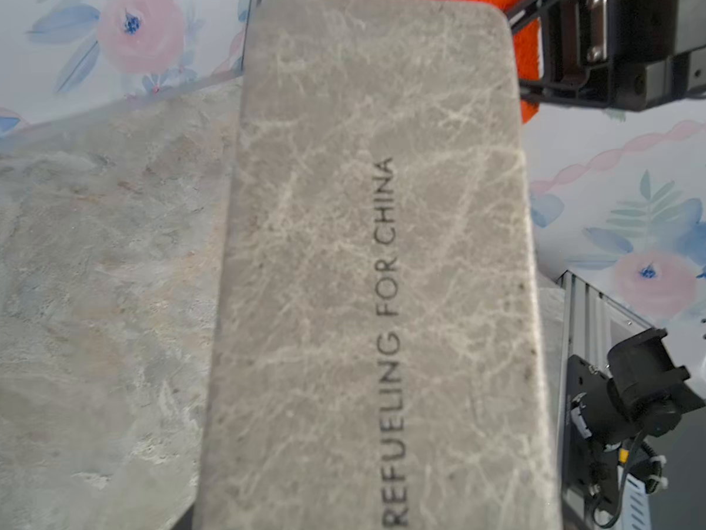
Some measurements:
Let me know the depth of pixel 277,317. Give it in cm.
7.8 centimeters
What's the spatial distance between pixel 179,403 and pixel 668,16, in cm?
41.0 centimeters
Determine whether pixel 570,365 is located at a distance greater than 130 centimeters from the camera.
no
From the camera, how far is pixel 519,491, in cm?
6.7 centimeters
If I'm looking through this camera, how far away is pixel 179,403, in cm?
36.1 centimeters
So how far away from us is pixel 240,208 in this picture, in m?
0.086 meters
